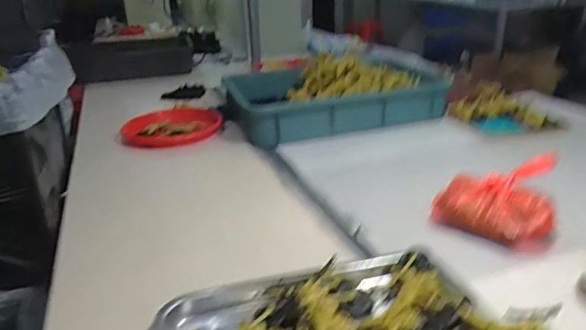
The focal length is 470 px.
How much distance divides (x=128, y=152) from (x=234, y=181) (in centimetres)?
25.0

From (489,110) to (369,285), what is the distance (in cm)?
75.0

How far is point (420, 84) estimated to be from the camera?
3.864 feet

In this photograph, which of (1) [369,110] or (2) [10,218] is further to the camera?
(1) [369,110]

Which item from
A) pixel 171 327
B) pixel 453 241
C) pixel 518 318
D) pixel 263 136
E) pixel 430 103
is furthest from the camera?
pixel 430 103

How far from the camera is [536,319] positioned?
1.531ft

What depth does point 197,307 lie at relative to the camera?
550 millimetres

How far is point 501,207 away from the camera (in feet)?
2.203

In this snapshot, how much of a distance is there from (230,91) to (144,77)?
596mm

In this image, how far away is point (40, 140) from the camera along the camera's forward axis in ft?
2.367

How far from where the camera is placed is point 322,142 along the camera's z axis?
1.010 m

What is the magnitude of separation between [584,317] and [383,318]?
0.732ft

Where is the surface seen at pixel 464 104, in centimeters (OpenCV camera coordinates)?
(42.6, -15.1, 118.0)

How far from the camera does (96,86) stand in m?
1.594

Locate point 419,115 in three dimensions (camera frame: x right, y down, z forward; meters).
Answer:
(0.318, -0.124, 1.191)

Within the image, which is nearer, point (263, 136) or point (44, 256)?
point (44, 256)

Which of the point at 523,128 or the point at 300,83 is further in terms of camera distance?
the point at 300,83

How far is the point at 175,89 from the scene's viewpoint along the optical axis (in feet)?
4.891

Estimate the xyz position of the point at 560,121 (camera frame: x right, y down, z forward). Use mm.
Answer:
(614, -100, 1090)

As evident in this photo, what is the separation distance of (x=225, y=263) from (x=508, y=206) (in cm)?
57.7

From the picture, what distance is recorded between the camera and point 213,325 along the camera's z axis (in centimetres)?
54.5

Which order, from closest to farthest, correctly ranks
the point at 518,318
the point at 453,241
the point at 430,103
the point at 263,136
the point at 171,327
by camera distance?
the point at 518,318 < the point at 171,327 < the point at 453,241 < the point at 263,136 < the point at 430,103

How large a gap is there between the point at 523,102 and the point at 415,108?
258mm
